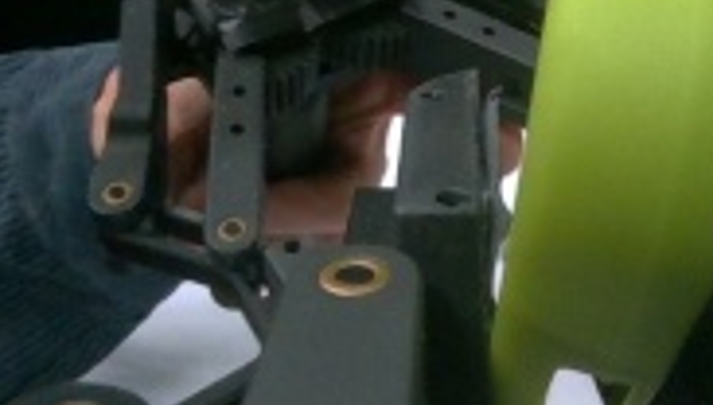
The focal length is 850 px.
* **relative depth the surface at column 130, row 282 wrt the case at column 648, row 1 (meters):** 0.211
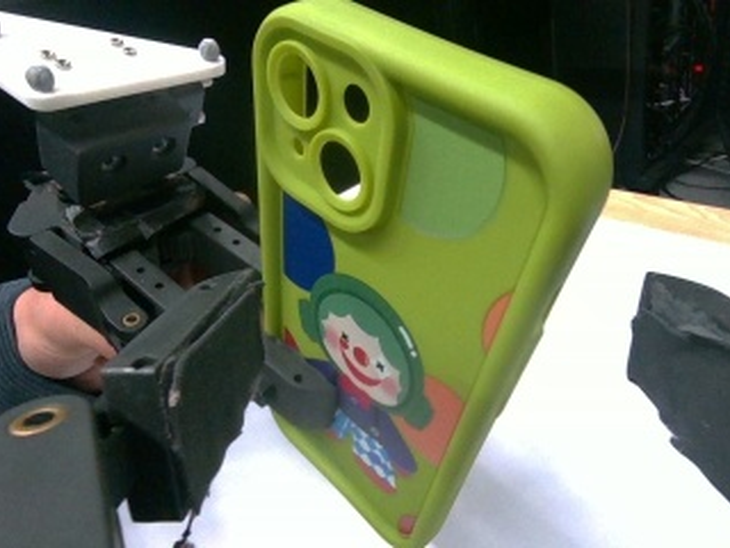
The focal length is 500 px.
* **relative depth the surface at column 361, row 373 wrt the case at column 416, row 263 (meters):** 0.034
